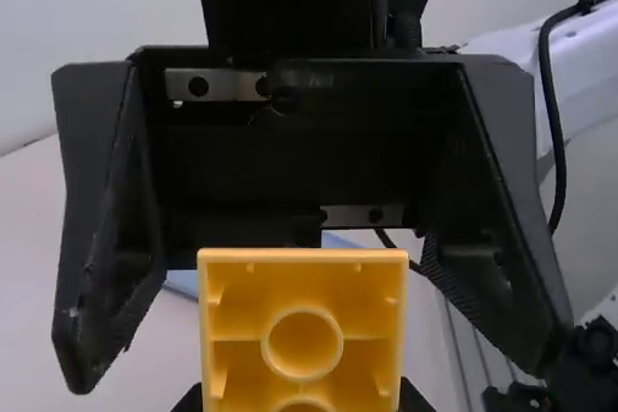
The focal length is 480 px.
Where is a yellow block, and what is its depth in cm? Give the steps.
Location: (305, 380)
Endpoints: (203, 383), (399, 383)
Apparent size = 399 - 203 = 196 px
True size ≈ 3.2 cm
Distance = focal length × true size / apparent size = 480 × 3.2 / 196 = 7.8 cm
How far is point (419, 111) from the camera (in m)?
0.14
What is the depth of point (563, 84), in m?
0.23
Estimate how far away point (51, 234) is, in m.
0.56
